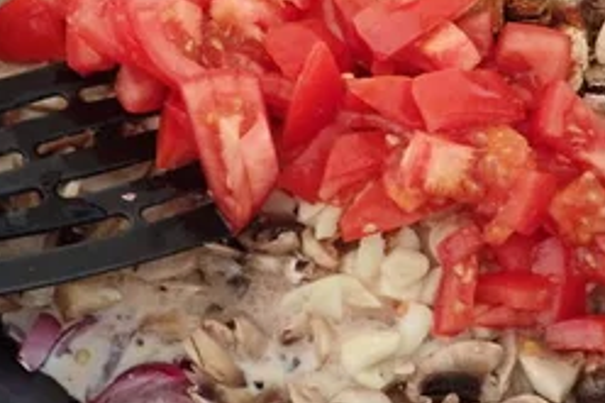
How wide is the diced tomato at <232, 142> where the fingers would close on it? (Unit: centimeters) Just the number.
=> 2
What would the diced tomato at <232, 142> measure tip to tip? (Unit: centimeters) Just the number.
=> 4
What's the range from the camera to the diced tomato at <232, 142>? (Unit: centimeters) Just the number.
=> 58
